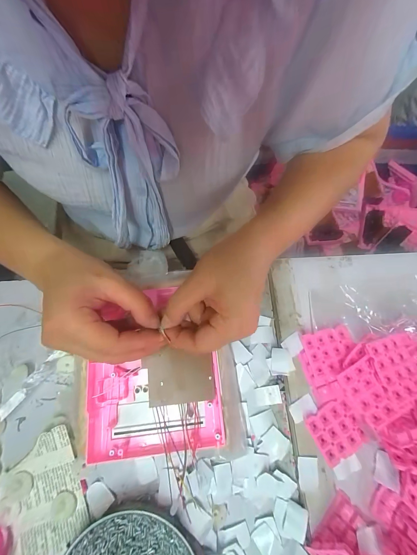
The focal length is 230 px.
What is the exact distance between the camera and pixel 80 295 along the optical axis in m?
0.177

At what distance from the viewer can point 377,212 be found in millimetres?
690

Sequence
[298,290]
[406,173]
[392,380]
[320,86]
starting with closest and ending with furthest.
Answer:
[320,86] → [392,380] → [298,290] → [406,173]

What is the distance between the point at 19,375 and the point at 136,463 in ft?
0.553

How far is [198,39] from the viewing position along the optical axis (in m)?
0.147

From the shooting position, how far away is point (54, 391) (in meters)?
0.272

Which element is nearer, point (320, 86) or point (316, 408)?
point (320, 86)

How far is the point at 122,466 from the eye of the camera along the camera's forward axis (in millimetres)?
253

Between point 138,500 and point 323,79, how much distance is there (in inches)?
17.02

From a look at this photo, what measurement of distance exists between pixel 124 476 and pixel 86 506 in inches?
1.68

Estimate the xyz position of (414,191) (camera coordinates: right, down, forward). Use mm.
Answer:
(742, -310, 835)

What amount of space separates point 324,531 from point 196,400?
0.570ft

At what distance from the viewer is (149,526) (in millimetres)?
234

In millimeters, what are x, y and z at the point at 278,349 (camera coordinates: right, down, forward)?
(84, 87, 278)

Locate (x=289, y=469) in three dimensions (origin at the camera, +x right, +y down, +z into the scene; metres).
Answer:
(0.088, 0.209, 0.252)

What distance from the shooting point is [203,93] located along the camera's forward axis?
16.8cm

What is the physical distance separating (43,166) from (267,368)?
32.0cm

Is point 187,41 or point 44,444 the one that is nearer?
point 187,41

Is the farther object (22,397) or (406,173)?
(406,173)

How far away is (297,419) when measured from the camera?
256mm

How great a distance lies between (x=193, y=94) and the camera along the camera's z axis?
0.175 meters

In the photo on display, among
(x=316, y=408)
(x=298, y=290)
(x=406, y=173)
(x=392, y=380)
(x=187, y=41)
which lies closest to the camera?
(x=187, y=41)

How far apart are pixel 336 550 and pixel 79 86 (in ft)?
1.379
